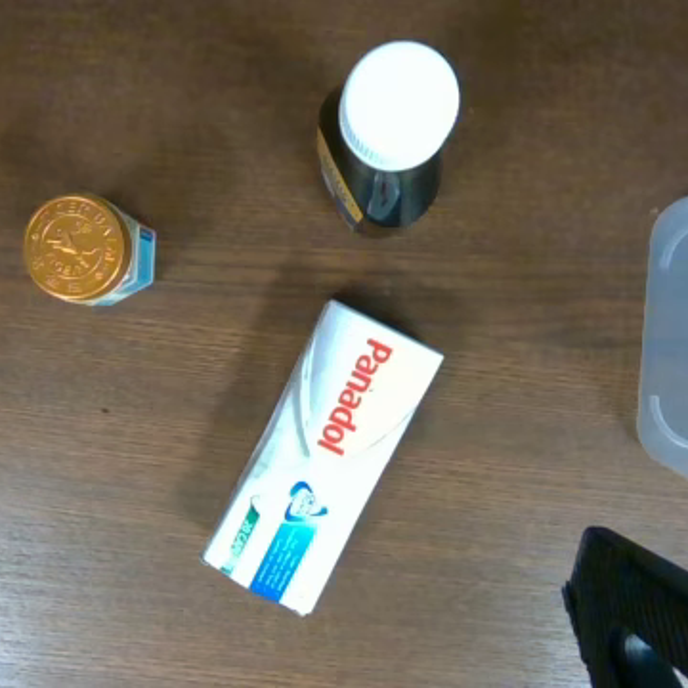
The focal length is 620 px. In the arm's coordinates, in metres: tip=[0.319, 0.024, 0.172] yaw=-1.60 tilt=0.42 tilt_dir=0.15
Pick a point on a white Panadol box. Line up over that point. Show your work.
White Panadol box: at (329, 455)
Going straight down, the gripper lands at: (304, 414)
Offset right in the image: about 0.010 m
Offset up in the image: about -0.017 m
Image right, in the arm's axes = (cos(yaw), sin(yaw)) = (cos(-1.60), sin(-1.60)) = (-0.029, -1.000)
Image up, in the arm's axes = (-sin(yaw), cos(yaw)) = (1.000, -0.029)
Move = offset right * image right + offset up * image up = 0.010 * (-0.029, -1.000) + (-0.017) * (1.000, -0.029) = (-0.017, -0.010) m
Target = tip + move = (0.319, 0.024) + (-0.017, -0.010) = (0.302, 0.014) m
Length of the move = sqrt((-0.017)^2 + (-0.010)^2) = 0.01972 m
Lined up to begin with (within 0.02 m)? 0.01972 < 0.02, so yes
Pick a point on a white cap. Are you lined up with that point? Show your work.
White cap: at (388, 138)
Going straight down, the gripper lands at: (304, 414)
Offset right in the image: about 0.024 m
Offset up in the image: about 0.087 m
Image right, in the arm's axes = (cos(yaw), sin(yaw)) = (cos(-1.60), sin(-1.60)) = (-0.029, -1.000)
Image up, in the arm's axes = (-sin(yaw), cos(yaw)) = (1.000, -0.029)
Move = offset right * image right + offset up * image up = 0.024 * (-0.029, -1.000) + 0.087 * (1.000, -0.029) = (0.086, -0.027) m
Target = tip + move = (0.319, 0.024) + (0.086, -0.027) = (0.405, -0.003) m
Length of the move = sqrt(0.086^2 + (-0.027)^2) = 0.090 m
Lined up (within 0.02 m)? 0.090 >= 0.02, so no
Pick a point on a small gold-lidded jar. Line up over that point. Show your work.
Small gold-lidded jar: at (83, 251)
Going straight down, the gripper lands at: (304, 414)
Offset right in the image: about -0.081 m
Offset up in the image: about 0.062 m
Image right, in the arm's axes = (cos(yaw), sin(yaw)) = (cos(-1.60), sin(-1.60)) = (-0.029, -1.000)
Image up, in the arm's axes = (-sin(yaw), cos(yaw)) = (1.000, -0.029)
Move = offset right * image right + offset up * image up = -0.081 * (-0.029, -1.000) + 0.062 * (1.000, -0.029) = (0.064, 0.079) m
Target = tip + move = (0.319, 0.024) + (0.064, 0.079) = (0.383, 0.103) m
Length of the move = sqrt(0.064^2 + 0.079^2) = 0.102 m
Lined up to begin with (within 0.02 m)? 0.102 >= 0.02, so no
